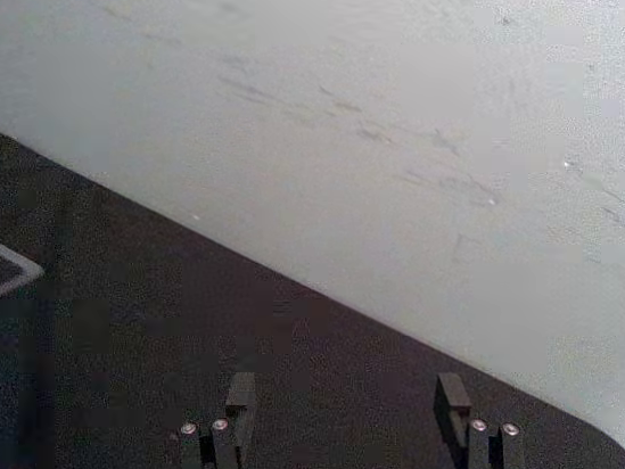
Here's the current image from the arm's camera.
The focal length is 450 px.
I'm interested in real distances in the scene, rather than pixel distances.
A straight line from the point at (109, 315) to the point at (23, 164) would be 25.3 cm long.
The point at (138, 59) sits 44.5 cm from the camera.
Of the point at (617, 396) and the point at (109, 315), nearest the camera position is the point at (109, 315).
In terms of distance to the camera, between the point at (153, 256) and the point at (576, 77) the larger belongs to the point at (153, 256).
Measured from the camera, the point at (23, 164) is 48.1 cm away.
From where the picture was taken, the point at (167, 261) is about 41.2 cm away.
